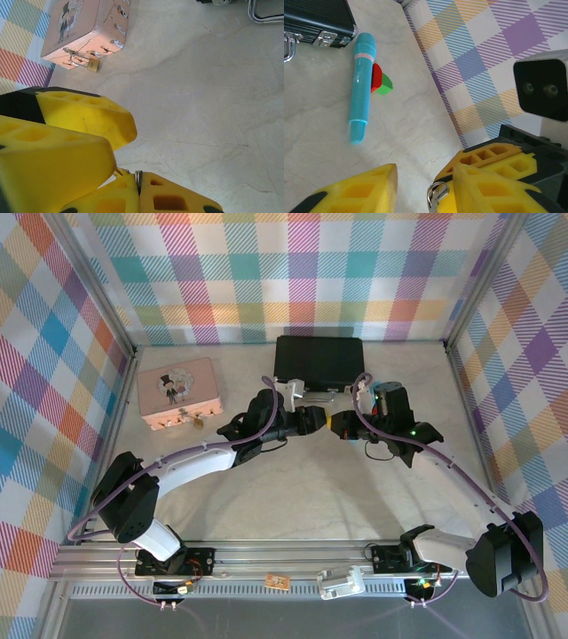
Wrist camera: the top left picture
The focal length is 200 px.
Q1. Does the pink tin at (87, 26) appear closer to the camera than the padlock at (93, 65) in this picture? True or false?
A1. true

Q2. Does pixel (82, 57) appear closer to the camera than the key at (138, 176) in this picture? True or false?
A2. false

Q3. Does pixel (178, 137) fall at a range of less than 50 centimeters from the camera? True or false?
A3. true

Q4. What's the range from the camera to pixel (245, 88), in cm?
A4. 27.6 centimeters

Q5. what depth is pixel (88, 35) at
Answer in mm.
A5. 419 millimeters

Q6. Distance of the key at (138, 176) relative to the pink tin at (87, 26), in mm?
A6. 409 millimeters

